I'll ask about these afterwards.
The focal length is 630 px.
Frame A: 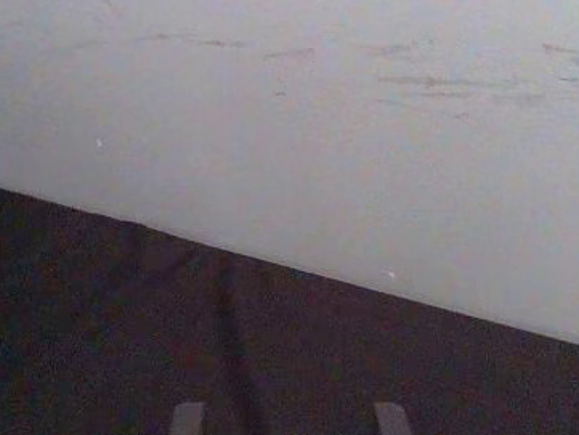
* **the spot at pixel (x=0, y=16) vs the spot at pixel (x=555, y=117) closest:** the spot at pixel (x=555, y=117)
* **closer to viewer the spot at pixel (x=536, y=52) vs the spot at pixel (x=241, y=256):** the spot at pixel (x=536, y=52)
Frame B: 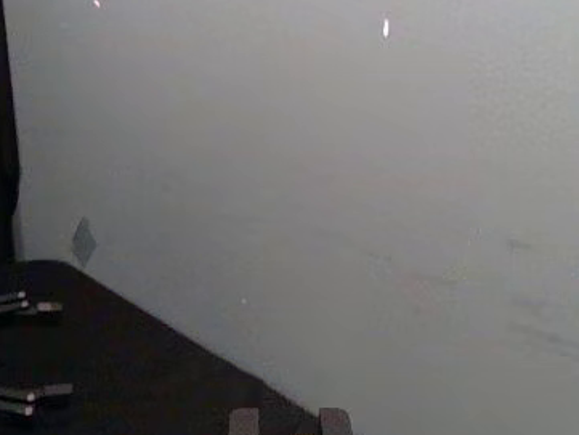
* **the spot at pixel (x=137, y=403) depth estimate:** 59.7 centimetres
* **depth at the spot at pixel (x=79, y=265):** 90.8 centimetres
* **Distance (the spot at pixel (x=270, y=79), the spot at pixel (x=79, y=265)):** 47.5 centimetres
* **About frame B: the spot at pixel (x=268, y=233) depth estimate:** 62.2 centimetres
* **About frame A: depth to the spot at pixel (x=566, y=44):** 33.9 centimetres
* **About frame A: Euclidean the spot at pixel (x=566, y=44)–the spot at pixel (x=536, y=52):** 1.6 centimetres
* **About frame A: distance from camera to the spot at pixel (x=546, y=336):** 40.9 centimetres
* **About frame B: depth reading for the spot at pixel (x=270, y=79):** 58.8 centimetres
